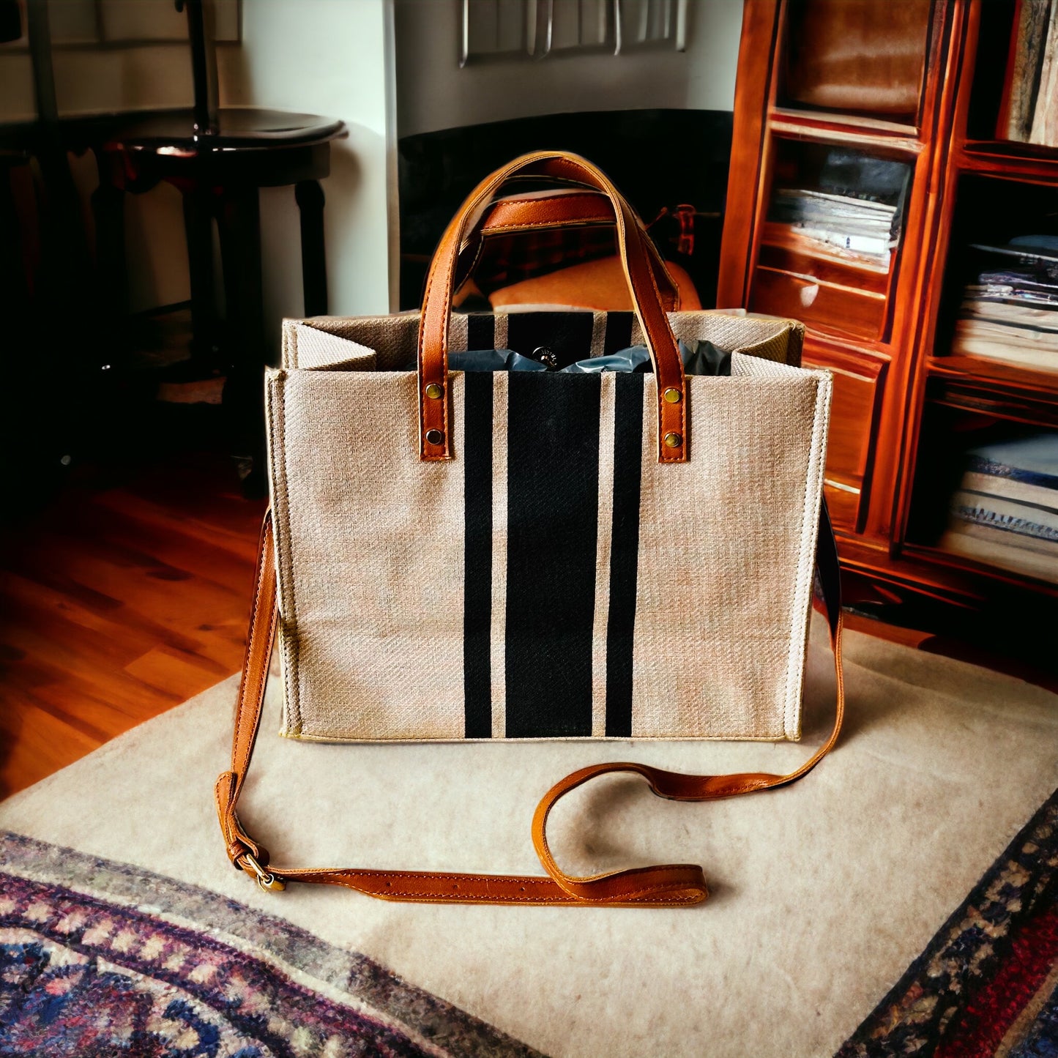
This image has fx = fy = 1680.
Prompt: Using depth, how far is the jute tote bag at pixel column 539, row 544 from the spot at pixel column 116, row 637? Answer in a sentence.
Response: From the jute tote bag at pixel column 539, row 544 to the spot at pixel column 116, row 637 it is 0.38 meters.

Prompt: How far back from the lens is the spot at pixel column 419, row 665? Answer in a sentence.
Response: The distance between the lens and the spot at pixel column 419, row 665 is 1.01 meters.

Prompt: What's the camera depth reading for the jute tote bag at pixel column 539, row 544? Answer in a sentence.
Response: From the lens, the jute tote bag at pixel column 539, row 544 is about 0.98 meters away.

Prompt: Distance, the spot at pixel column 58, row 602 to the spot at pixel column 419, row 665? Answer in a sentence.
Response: The spot at pixel column 58, row 602 and the spot at pixel column 419, row 665 sit about 0.38 meters from each other.

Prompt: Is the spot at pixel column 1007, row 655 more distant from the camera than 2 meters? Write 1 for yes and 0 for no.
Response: 0

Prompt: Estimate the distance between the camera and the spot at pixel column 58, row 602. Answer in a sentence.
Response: The spot at pixel column 58, row 602 is at a depth of 1.26 meters.

